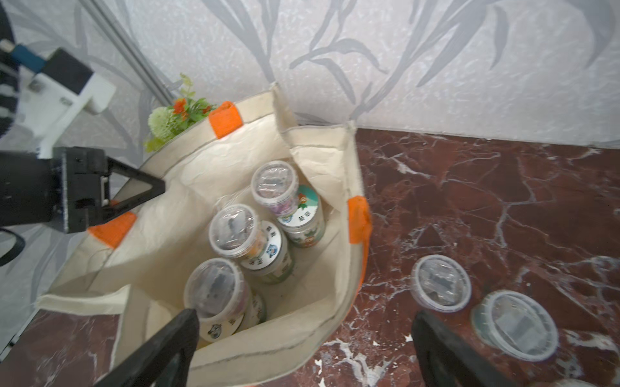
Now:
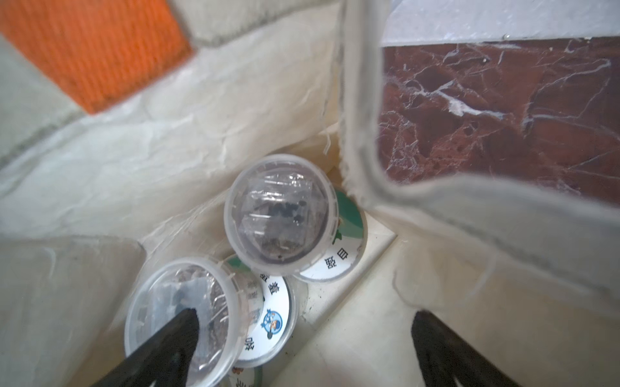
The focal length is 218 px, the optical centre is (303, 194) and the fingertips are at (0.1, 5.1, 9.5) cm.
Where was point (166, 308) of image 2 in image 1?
[225, 226]
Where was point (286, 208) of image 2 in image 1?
[276, 181]
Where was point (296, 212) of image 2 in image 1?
[280, 182]
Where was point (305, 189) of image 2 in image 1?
[285, 173]
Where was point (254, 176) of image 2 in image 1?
[266, 169]
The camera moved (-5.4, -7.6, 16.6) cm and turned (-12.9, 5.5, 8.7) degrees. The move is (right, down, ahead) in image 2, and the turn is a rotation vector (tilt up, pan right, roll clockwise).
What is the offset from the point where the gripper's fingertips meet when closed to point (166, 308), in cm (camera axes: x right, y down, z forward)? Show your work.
In image 1: (225, 226)
Lens distortion: small
Corrected for the turn = (225, 226) rotated by (12.9, -5.5, -8.7) degrees = (204, 190)
Disparity in y = 190 - 308 = -118 px
Pixels from centre = 190 - 194 = -4 px
Depth = (focal length × move down - pixels from centre × move ahead) / disparity = (218 × (-7.6) - (-4) × 16.6) / (-118) = (-1656.8 - (-66.4)) / (-118) = -1590.4 / (-118) = 13.5 cm
Right of the camera ≈ -8.5 cm
Down from the camera ≈ 6.6 cm
From the fingertips = (right, down, depth) - fingertips = (-8.5, 6.6, 13.5) - (0.1, 5.1, 9.5) = (-8.6, 1.5, 4.0) cm
Between the fingers? no
